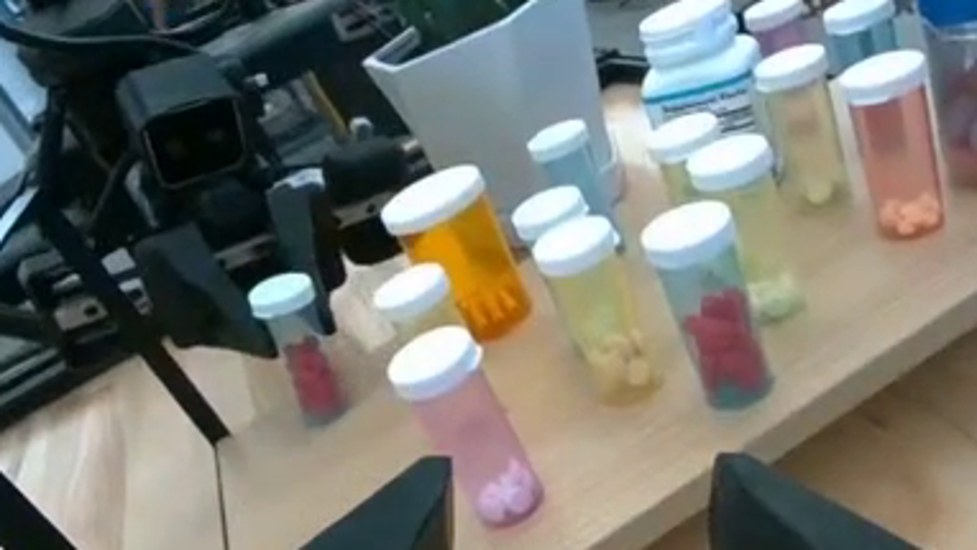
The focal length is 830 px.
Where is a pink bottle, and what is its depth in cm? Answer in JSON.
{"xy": [436, 374], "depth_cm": 24.6}
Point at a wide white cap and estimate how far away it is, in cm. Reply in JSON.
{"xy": [441, 193], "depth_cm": 35.5}
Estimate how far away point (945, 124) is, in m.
0.305
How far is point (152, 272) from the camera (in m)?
0.375
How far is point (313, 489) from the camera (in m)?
0.336
